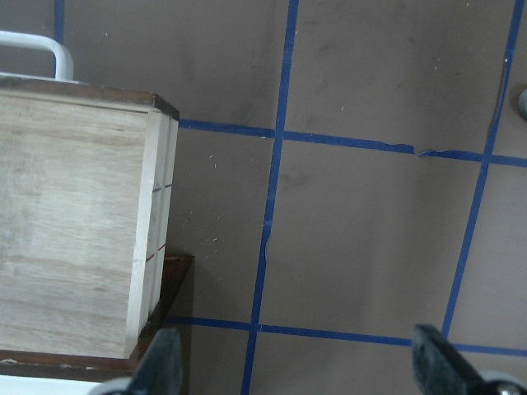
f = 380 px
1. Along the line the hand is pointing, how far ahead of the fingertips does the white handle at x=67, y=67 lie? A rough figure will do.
roughly 27 centimeters
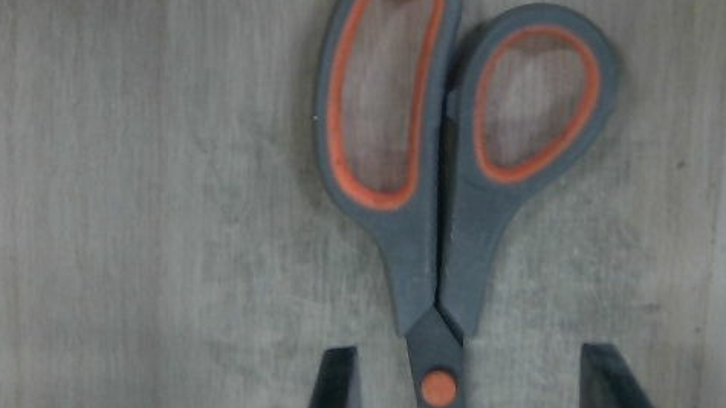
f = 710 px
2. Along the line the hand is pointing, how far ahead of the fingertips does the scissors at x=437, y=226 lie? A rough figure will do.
roughly 4 centimeters
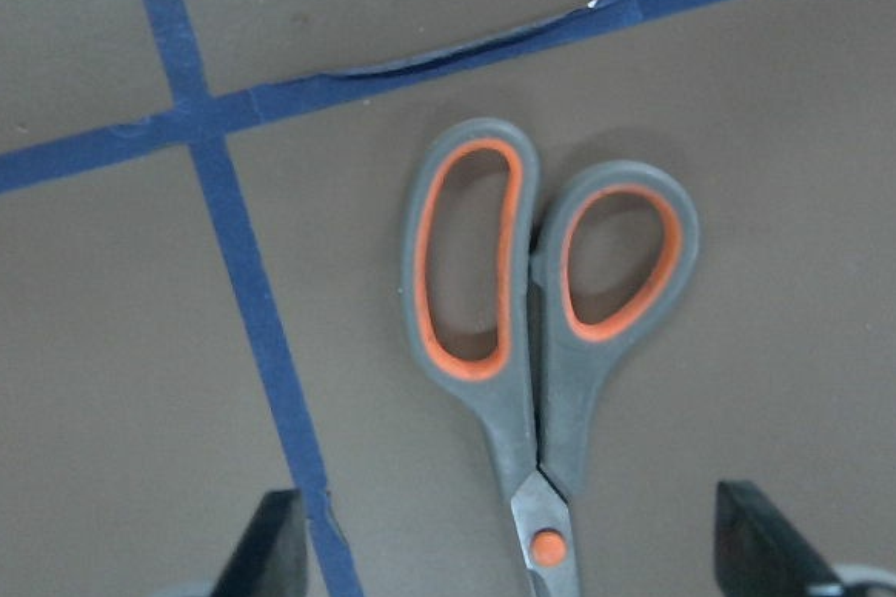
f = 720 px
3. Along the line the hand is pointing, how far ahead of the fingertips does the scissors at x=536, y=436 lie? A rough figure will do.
roughly 4 centimeters
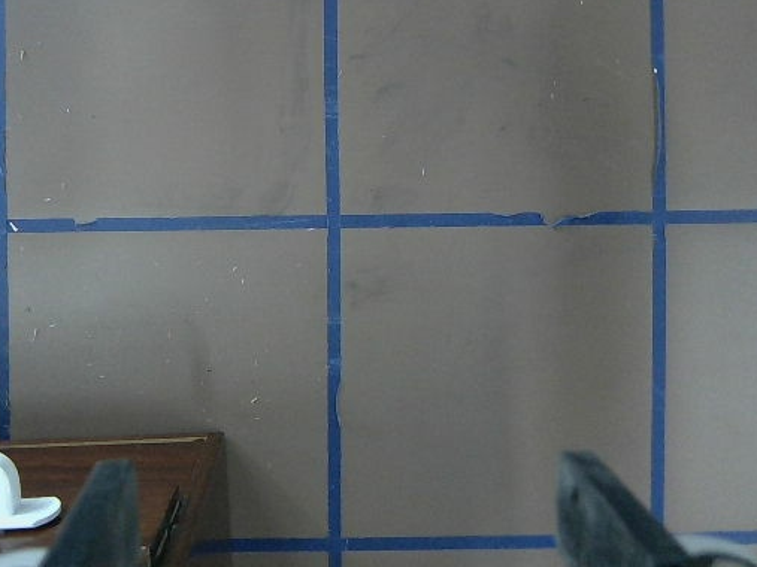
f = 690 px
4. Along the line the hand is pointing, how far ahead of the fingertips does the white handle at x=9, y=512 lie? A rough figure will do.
roughly 21 centimeters
